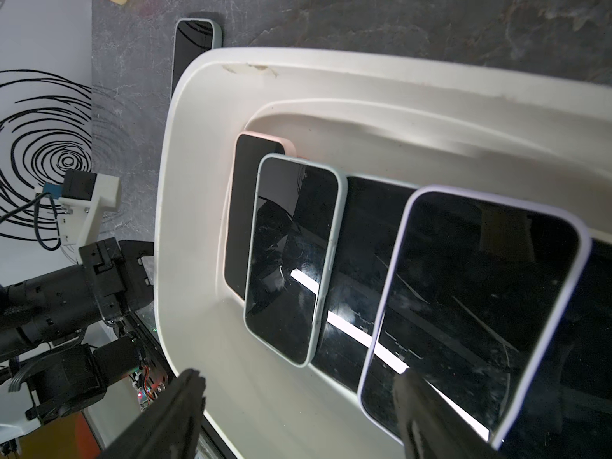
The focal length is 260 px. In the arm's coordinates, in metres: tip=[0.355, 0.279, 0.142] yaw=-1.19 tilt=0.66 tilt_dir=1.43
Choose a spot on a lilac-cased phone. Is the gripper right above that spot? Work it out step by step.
Lilac-cased phone: at (471, 307)
Going straight down, the gripper lands at: (377, 300)
Offset right in the image ≈ 0.049 m
Offset up in the image ≈ 0.009 m (measured in the arm's xy plane; from this camera angle, the point appears below the landing spot)
Image right, in the arm's axes = (cos(yaw), sin(yaw)) = (cos(-1.19), sin(-1.19)) = (0.372, -0.928)
Image up, in the arm's axes = (-sin(yaw), cos(yaw)) = (0.928, 0.372)
Move = offset right × image right + offset up × image up = 0.049 × (0.372, -0.928) + 0.009 × (0.928, 0.372) = (0.027, -0.042) m
Target = tip + move = (0.355, 0.279) + (0.027, -0.042) = (0.382, 0.237) m
Length of the move = √(0.027² + (-0.042)²) = 0.050 m
Lined up (within 0.02 m)? 0.050 ≥ 0.02, so no
